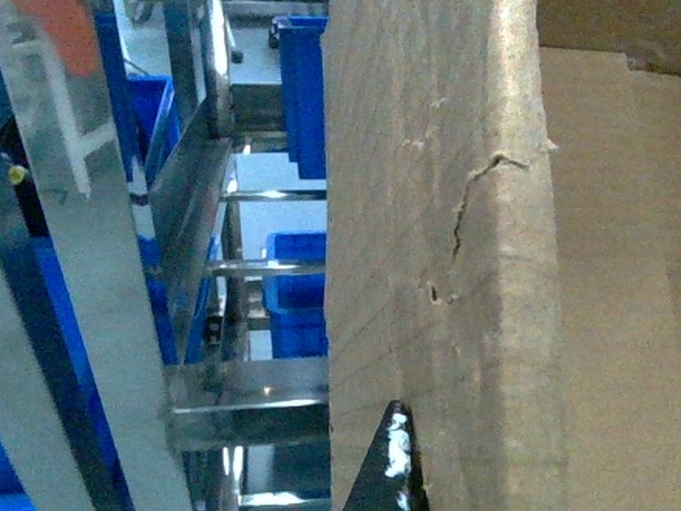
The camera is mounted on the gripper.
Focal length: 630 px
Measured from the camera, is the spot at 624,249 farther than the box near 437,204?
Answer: yes
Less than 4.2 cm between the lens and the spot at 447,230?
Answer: no
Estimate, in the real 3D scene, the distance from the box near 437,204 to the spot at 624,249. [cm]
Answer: 23.5 cm
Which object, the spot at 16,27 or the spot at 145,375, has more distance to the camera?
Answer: the spot at 145,375
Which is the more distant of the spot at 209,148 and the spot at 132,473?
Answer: the spot at 209,148
